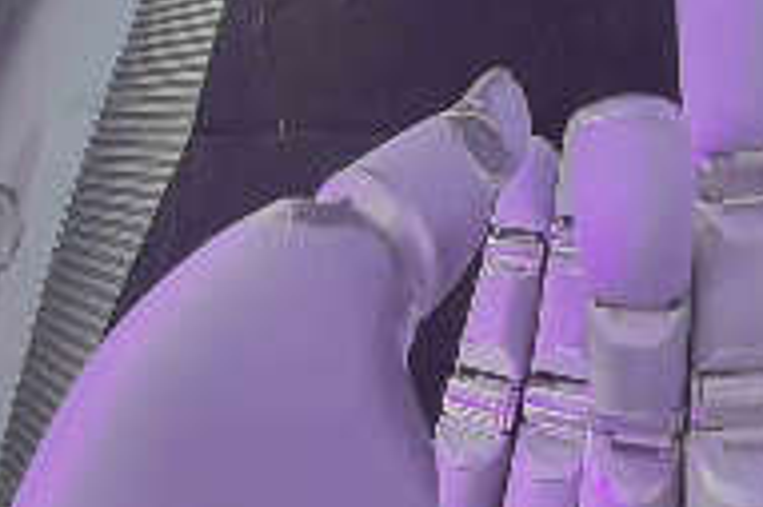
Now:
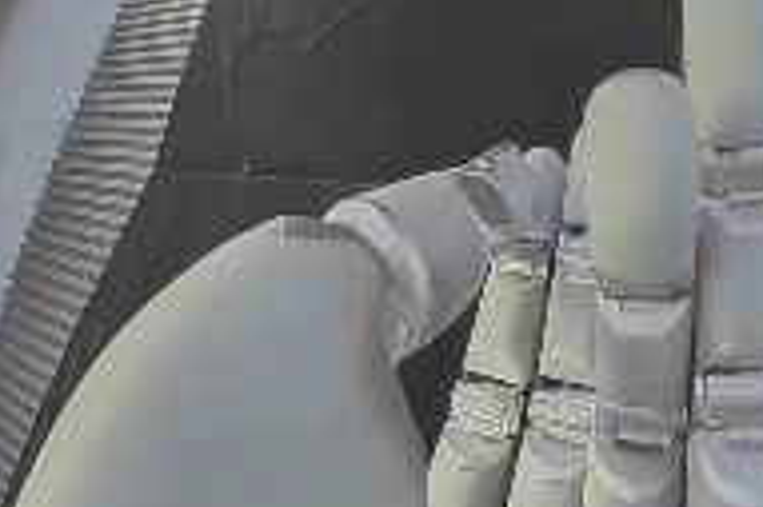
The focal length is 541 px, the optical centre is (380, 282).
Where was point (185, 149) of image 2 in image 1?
[220, 113]
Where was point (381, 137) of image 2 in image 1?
[419, 86]
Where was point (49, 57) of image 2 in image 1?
[82, 34]
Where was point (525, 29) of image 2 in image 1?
out of view
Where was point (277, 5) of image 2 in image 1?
out of view
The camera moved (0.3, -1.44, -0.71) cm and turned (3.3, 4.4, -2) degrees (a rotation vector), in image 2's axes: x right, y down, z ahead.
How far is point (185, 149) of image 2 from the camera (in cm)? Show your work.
Match in image 1: (220, 113)
Lens distortion: too large to triangulate
Depth by eye ≈ 111.5 cm
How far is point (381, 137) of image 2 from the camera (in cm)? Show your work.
Match in image 1: (419, 86)
Lens distortion: too large to triangulate
Depth by eye ≈ 91.3 cm
